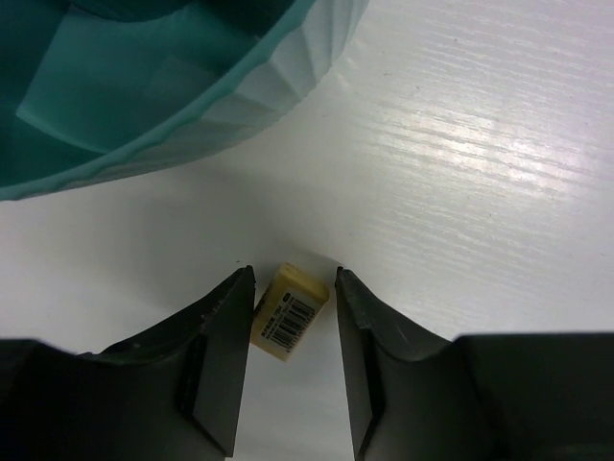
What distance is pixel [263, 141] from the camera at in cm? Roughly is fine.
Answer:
14
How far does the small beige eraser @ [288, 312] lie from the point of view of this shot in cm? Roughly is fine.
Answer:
14
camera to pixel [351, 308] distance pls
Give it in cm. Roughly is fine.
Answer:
10
